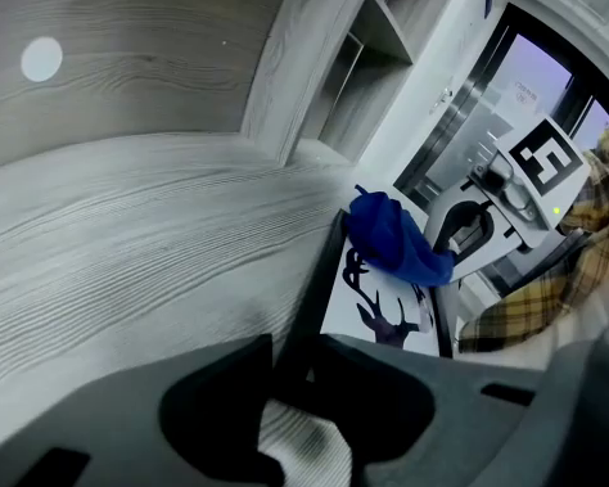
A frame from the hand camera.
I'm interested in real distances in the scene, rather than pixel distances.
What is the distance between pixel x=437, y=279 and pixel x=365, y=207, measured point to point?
about 4 inches
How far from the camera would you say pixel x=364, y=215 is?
about 8 inches
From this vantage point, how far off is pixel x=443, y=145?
about 62 inches
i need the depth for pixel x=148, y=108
about 7 inches
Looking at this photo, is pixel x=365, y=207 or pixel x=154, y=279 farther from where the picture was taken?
pixel x=365, y=207
